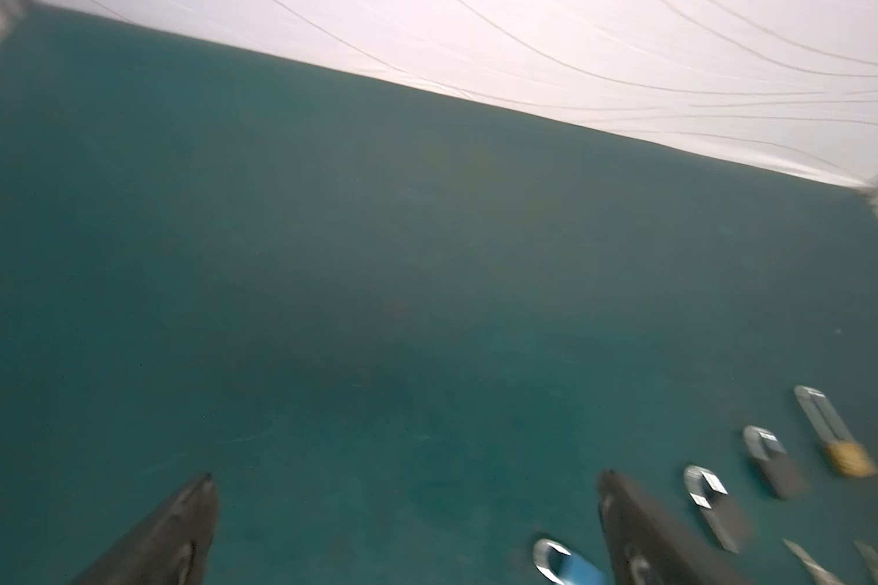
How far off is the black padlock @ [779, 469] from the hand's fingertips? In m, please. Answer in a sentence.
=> The Euclidean distance from the gripper fingertips to the black padlock @ [779, 469] is 0.394 m.
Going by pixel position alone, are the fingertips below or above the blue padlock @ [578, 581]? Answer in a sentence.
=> The fingertips appear above the blue padlock @ [578, 581] in the picture.
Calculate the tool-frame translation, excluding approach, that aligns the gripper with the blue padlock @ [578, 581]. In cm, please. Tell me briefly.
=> Move the gripper 11.6 cm right and 19.9 cm down.
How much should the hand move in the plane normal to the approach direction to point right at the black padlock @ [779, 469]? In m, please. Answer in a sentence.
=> It's 0.309 m right and 0.189 m down in the gripper's frame.
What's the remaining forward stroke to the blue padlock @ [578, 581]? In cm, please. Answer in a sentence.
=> Along the tool axis, the blue padlock @ [578, 581] sits beyond the tool tip by 8.4 cm.
